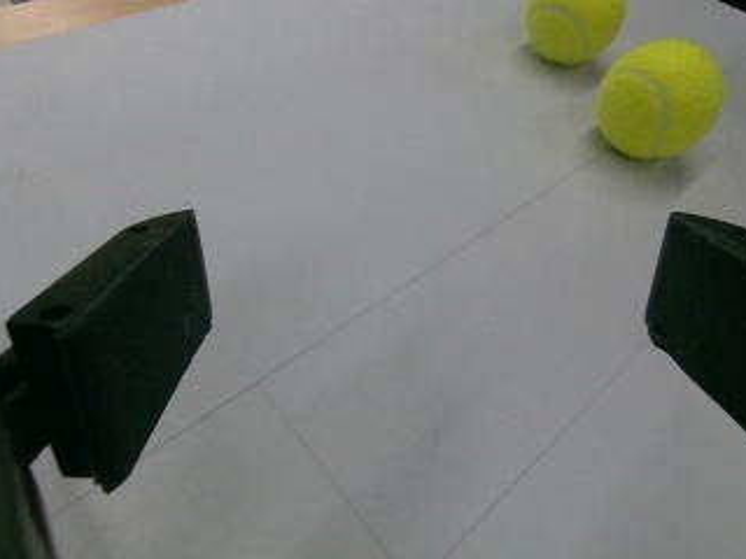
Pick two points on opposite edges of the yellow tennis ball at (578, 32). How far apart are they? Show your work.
Physical size ≈ 5.7 cm
Edge pixels: (530, 32), (616, 32)
Size in pixels = 616 - 530 = 86 px
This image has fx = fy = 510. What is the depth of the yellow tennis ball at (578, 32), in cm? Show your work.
Distance from the camera = focal length · physical size / size in pixels = 510 · 5.7 / 86 = 33.8 cm
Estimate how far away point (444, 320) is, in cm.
22.3
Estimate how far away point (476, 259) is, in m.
0.247
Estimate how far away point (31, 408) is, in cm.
6.3
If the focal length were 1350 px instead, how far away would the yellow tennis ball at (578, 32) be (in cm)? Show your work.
Distance from the camera = focal length · physical size / size in pixels = 1350 · 5.7 / 86 = 89.5 cm
